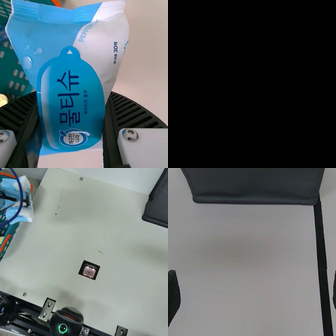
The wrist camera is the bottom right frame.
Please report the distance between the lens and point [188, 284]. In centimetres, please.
46.7 cm.
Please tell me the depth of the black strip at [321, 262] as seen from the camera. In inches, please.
18.4 in.
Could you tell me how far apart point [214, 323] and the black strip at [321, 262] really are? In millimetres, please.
249 mm.
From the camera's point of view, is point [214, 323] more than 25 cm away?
Yep.
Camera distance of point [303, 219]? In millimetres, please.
520 mm.
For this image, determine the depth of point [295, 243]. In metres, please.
0.493 m.
